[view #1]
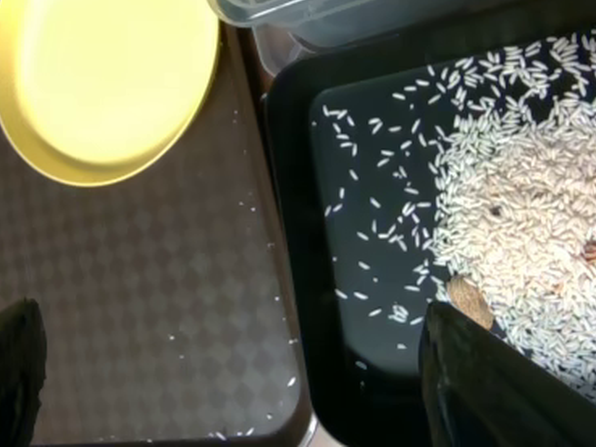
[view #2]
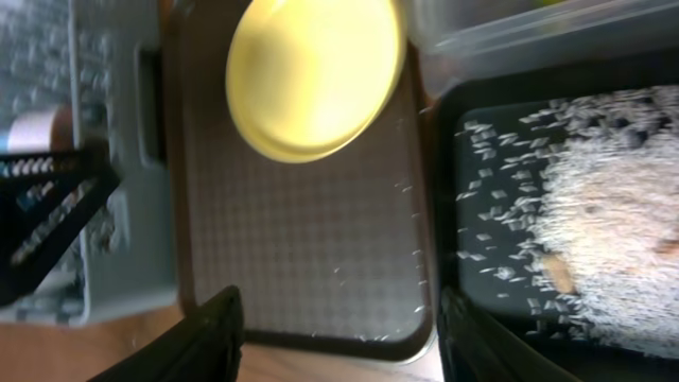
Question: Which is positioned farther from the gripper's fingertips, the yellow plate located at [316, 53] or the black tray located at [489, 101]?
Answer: The yellow plate

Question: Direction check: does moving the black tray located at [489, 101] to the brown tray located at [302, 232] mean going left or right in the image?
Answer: Left

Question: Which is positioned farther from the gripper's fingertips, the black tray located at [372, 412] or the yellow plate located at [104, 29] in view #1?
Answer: The yellow plate

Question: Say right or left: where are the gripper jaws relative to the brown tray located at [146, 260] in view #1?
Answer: Right

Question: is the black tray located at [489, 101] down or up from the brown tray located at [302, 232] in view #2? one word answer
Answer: Up

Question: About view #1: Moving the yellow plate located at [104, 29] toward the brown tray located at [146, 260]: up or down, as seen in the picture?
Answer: Down

